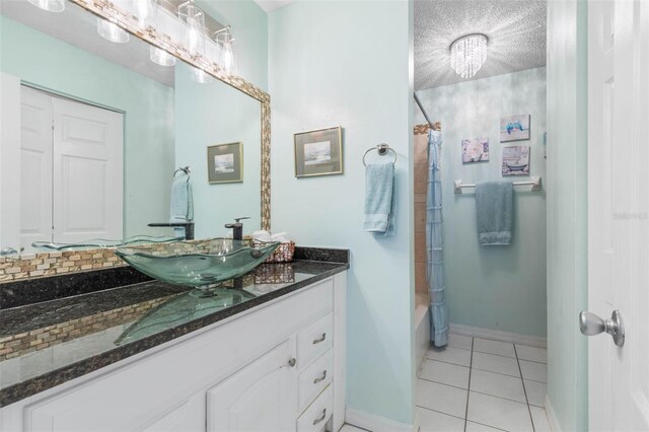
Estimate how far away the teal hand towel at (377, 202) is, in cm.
152.6
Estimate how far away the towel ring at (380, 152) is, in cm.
157.0
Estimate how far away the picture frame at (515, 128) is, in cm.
268.8
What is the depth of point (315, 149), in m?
1.751
